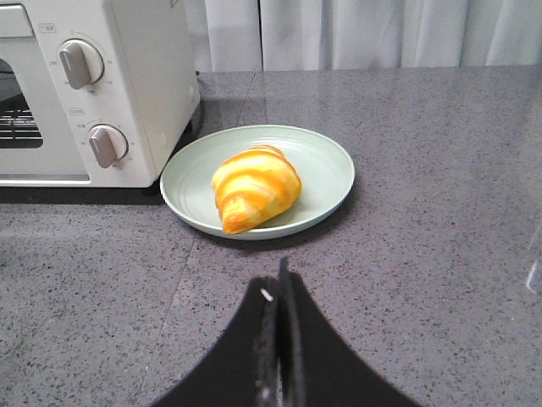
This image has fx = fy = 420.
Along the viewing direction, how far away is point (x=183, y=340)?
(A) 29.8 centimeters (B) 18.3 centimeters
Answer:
A
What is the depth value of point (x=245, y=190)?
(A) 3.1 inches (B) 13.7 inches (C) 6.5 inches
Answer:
B
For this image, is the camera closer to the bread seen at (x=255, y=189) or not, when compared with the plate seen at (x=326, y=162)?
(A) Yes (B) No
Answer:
A
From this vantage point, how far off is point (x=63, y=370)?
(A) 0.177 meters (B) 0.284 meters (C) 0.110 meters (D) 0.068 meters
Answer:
B
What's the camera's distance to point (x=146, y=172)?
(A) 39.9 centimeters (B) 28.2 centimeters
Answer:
A
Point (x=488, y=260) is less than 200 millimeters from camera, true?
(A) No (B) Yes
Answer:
A
